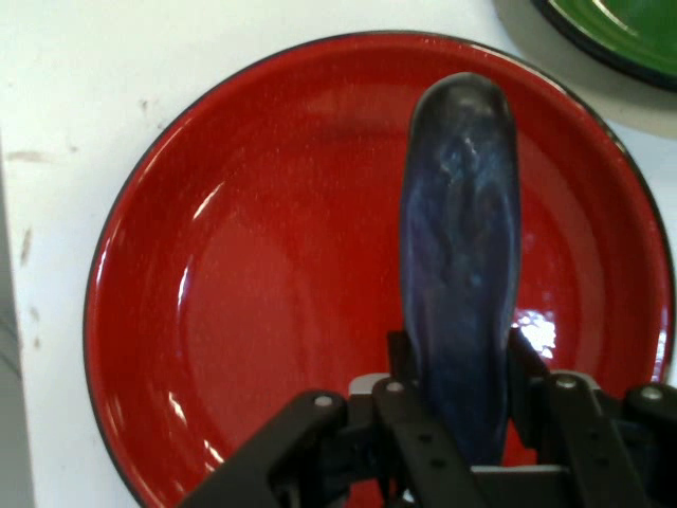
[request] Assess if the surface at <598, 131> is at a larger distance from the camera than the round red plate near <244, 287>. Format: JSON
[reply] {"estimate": false}
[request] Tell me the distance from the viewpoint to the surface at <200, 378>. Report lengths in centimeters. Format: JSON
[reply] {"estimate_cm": 30}
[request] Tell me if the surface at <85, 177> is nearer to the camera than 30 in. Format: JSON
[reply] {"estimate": true}
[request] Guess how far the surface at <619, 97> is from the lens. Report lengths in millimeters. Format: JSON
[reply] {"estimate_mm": 295}
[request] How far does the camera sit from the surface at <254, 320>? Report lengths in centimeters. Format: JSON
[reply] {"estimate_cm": 30}
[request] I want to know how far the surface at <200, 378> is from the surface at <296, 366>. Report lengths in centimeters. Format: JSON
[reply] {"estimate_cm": 5}
